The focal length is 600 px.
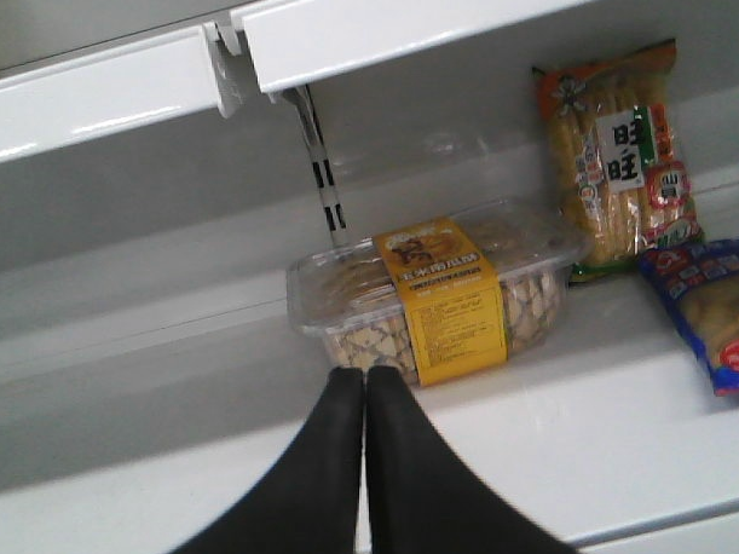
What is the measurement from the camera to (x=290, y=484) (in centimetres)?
7.6

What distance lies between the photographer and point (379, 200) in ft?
2.071

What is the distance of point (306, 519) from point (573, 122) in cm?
55.6

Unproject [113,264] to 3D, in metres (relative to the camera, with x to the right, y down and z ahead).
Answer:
(-0.277, -0.014, 0.647)

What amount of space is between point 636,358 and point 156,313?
49.3 centimetres

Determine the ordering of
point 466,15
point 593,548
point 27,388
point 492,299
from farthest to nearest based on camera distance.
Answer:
point 27,388 > point 492,299 > point 593,548 > point 466,15

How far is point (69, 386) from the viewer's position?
0.654 meters

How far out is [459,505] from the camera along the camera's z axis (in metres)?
0.072

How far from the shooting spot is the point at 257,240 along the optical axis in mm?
644

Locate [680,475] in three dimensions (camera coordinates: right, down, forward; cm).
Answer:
(17.9, 11.4, 35.2)

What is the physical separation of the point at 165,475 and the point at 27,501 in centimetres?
12.0

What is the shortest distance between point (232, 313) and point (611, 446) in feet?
1.409

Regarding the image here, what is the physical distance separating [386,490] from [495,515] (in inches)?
0.57

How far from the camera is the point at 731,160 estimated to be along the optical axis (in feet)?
2.103

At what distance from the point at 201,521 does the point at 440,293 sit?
0.760 ft

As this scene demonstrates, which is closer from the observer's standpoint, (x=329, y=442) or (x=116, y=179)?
(x=329, y=442)

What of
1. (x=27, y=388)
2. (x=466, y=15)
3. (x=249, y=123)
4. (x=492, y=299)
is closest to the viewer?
(x=466, y=15)

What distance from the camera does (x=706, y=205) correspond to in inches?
25.47

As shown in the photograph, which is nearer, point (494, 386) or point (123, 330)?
point (494, 386)

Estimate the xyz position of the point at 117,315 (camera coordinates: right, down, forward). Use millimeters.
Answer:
(-282, 43, 675)

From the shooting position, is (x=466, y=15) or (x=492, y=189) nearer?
(x=466, y=15)

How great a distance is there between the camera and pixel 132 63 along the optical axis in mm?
237

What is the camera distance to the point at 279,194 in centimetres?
62.3
